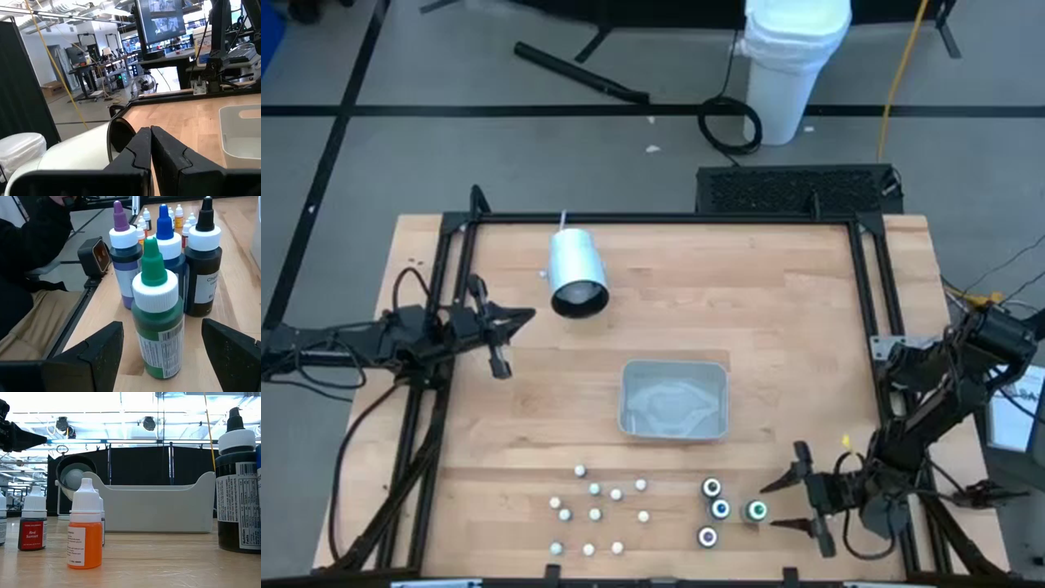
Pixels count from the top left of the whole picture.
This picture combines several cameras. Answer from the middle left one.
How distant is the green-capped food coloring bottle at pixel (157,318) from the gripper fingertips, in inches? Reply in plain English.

Straight-line range from the fingertips to the green-capped food coloring bottle at pixel (157,318): 0.3 in.

